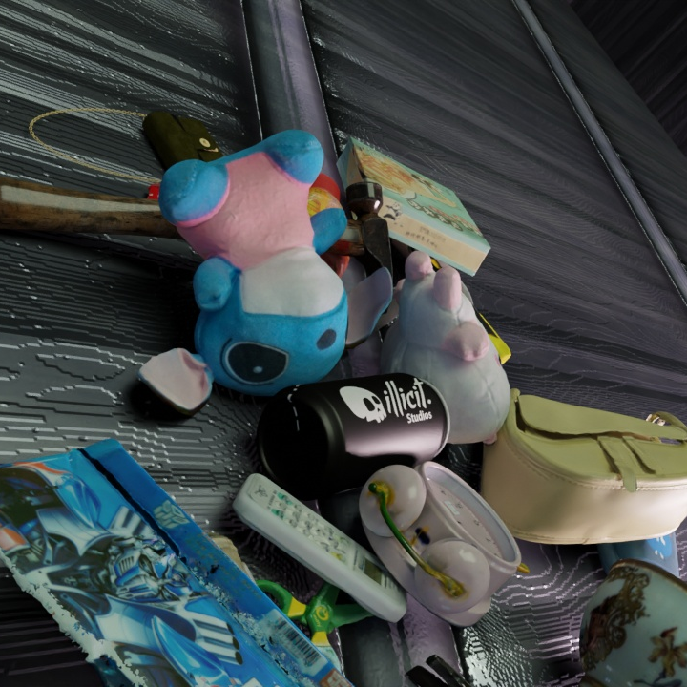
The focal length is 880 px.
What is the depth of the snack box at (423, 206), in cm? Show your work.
Edges: (338, 166), (490, 249)
Real size across the view ~ 18.8 cm
Size in the image = sqrt((490 - 338)**2 + (249 - 166)**2) = 173 px
Distance = focal length * real size / size in the image = 880 * 18.8 / 173 = 95.6 cm
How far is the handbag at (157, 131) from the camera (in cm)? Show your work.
Edges: (32, 138), (221, 150)
Real size across the view ~ 16.1 cm
Size in the image = sqrt((221 - 32)**2 + (150 - 138)**2) = 189 px
Distance = focal length * real size / size in the image = 880 * 16.1 / 189 = 75.0 cm
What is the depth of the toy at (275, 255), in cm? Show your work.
Edges: (271, 135), (271, 395)
Real size across the view ~ 18.9 cm
Size in the image = 395 - 135 = 260 px
Distance = focal length * real size / size in the image = 880 * 18.9 / 260 = 64.0 cm
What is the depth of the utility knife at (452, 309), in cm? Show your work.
Edges: (412, 251), (483, 358)
Real size across the view ~ 13.4 cm
Size in the image = sqrt((483 - 412)**2 + (358 - 251)**2) = 128 px
Distance = focal length * real size / size in the image = 880 * 13.4 / 128 = 92.1 cm
